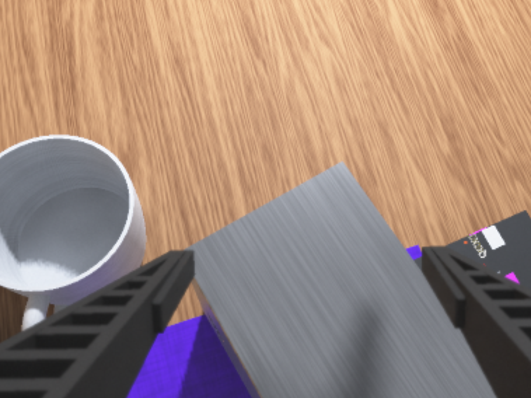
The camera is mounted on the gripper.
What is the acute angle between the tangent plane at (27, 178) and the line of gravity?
3 degrees

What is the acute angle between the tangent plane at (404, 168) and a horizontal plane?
0 degrees

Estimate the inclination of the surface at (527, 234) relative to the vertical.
90 degrees

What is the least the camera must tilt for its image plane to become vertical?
69 degrees

